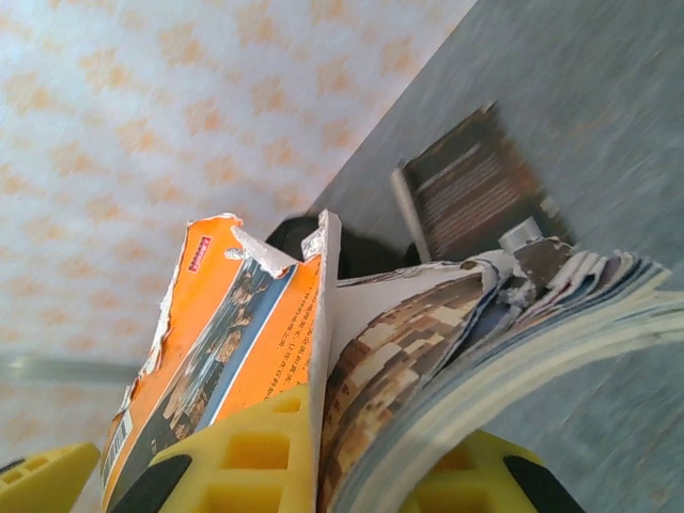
Estimate the true distance between the point at (x=596, y=399) and the black book at (x=470, y=192). Roughly is fine. 9 inches
Estimate the true distance between the point at (x=647, y=148) and the point at (x=419, y=210). Roughly is fine. 9 inches
Estimate the true distance between the point at (x=177, y=216) and the point at (x=114, y=25). Roughly is fine. 11 inches
Estimate the true distance between the point at (x=571, y=469) and the point at (x=230, y=384). Roughly is fine. 12 inches
How far back from the lens is the black book at (x=470, y=192)? Roughly is fine. 18 inches
Give the depth of the point at (x=419, y=210) relative to the camera. Roughly is fine. 20 inches
